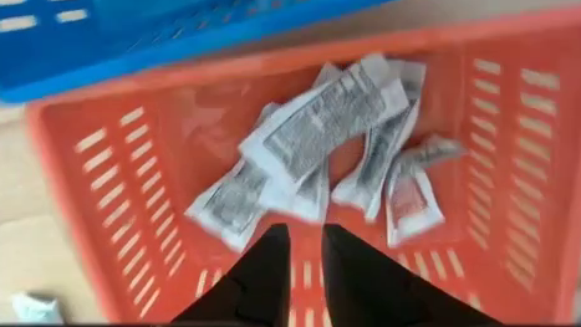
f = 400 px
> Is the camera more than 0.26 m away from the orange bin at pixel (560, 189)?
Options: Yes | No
No
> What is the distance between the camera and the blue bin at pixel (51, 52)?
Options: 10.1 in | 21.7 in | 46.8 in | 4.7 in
4.7 in
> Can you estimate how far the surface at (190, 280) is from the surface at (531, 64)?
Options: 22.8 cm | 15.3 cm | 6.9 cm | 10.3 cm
15.3 cm
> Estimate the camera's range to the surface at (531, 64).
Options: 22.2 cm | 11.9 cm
11.9 cm
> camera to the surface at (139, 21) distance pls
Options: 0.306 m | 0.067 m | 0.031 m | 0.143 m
0.143 m
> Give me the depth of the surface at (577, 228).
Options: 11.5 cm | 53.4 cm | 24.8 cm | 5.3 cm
11.5 cm
